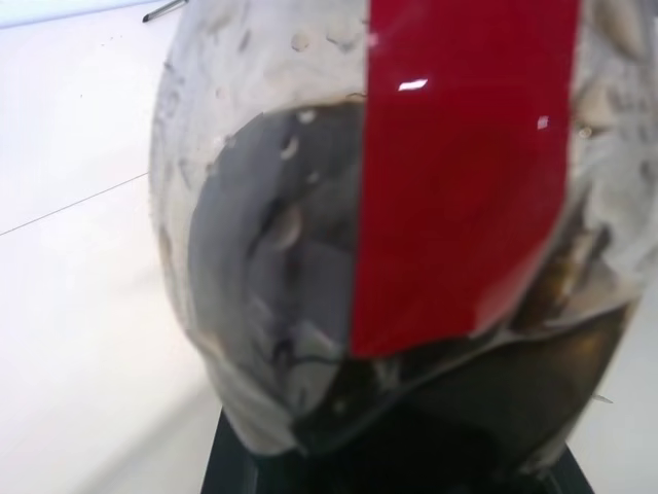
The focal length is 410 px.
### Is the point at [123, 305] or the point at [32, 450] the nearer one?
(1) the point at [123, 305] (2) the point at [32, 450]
2

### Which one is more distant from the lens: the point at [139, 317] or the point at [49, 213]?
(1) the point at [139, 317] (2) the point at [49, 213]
2

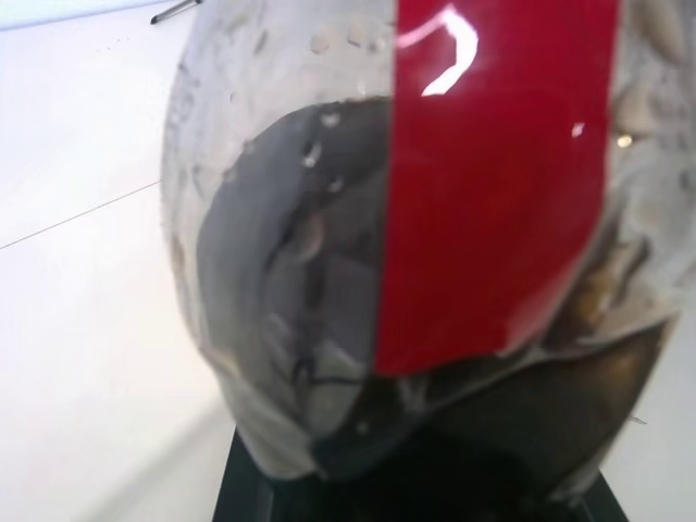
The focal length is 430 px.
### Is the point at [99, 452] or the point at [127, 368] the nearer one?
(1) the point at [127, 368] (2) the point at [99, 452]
2

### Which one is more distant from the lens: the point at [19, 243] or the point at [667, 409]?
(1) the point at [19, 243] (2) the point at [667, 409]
1

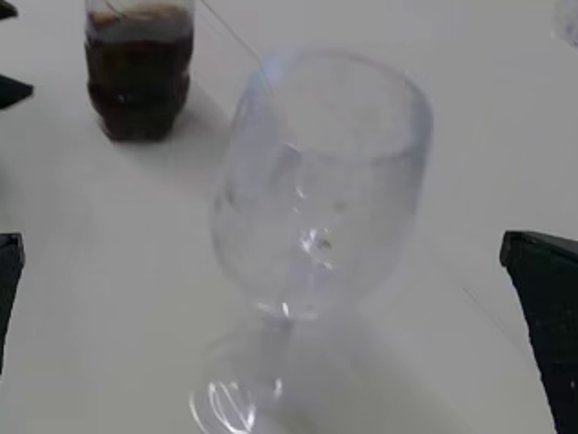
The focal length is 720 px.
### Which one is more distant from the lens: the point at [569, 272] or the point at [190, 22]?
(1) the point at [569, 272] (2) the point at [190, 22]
2

